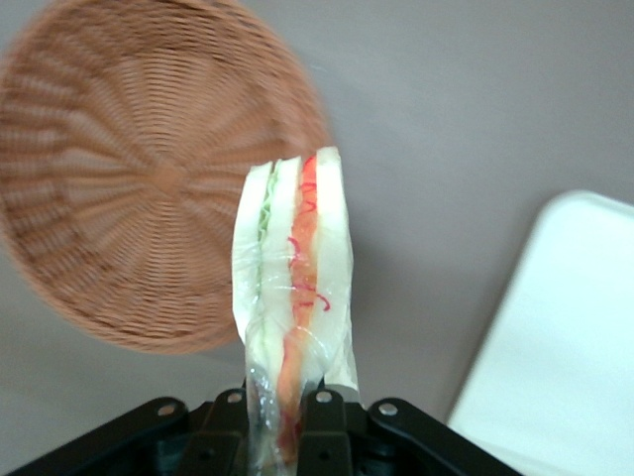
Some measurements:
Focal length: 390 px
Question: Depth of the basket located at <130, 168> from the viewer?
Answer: approximately 34.7 centimetres

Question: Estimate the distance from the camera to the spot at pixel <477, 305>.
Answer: approximately 35.0 centimetres

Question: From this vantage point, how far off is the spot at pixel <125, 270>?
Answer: approximately 36.0 centimetres

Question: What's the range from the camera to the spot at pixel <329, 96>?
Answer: approximately 33.1 centimetres

